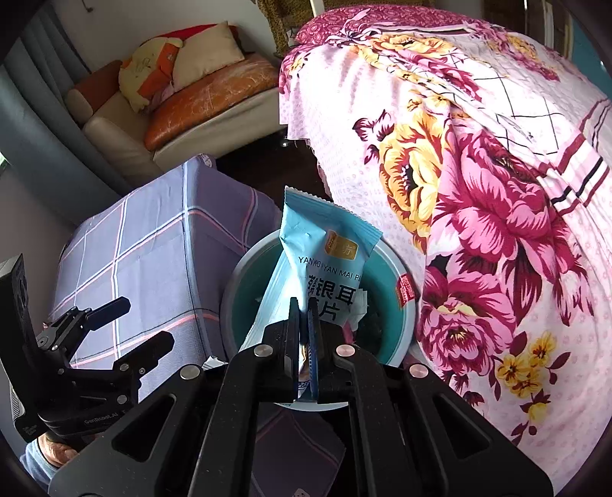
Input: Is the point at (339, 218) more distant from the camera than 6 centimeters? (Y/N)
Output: Y
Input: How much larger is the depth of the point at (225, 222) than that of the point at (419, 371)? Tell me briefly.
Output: Something like 30.9 centimeters.
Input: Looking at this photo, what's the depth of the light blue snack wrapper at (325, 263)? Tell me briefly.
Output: 12.3 centimeters, roughly.
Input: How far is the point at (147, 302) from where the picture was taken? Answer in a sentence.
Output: The camera is 25.2 centimeters from the point at (147, 302).
